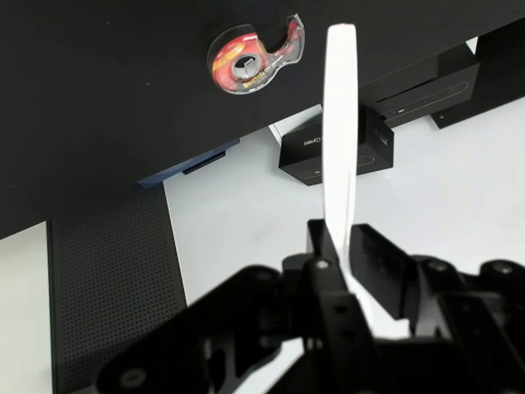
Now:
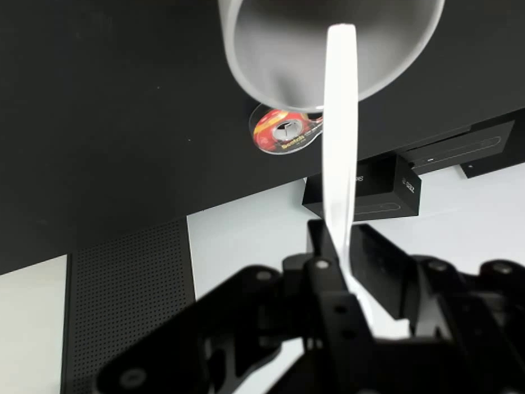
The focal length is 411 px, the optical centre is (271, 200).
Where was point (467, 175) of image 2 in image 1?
[438, 125]
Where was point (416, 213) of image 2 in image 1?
[390, 165]
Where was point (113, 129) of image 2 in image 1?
[67, 74]
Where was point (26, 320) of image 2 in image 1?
[10, 309]
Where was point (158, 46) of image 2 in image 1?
out of view
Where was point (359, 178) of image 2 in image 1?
hidden
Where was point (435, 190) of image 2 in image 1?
[408, 143]
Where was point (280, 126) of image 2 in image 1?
[239, 63]
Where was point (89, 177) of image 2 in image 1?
[49, 132]
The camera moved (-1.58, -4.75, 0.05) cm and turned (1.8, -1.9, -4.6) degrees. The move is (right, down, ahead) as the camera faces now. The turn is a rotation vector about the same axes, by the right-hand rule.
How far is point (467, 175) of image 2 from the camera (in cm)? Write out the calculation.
Same point in image 1: (438, 125)
Lens distortion: small
Without the rotation = (438, 125) rotated by (-1.8, 1.9, 4.6) degrees = (458, 152)
Shift in y = 152 − 175 = -23 px
Pixels from centre = 152 − 200 = -48 px
Depth = (focal length × move down − pixels from centre × move ahead) / shift = (411 × (-4.75) − (-48) × 0.05) / (-23) = (-1952.25 − (-2.4)) / (-23) = -1949.85 / (-23) = 84.8 cm
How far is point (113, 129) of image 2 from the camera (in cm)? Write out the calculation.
Same point in image 1: (67, 74)
Lens distortion: small
Without the rotation = (67, 74) rotated by (-1.8, 1.9, 4.6) degrees = (95, 75)
Shift in y = 75 − 129 = -54 px
Pixels from centre = 75 − 200 = -125 px
Depth = (focal length × move down − pixels from centre × move ahead) / shift = (411 × (-4.75) − (-125) × 0.05) / (-54) = (-1952.25 − (-6.25)) / (-54) = -1946 / (-54) = 36.0 cm
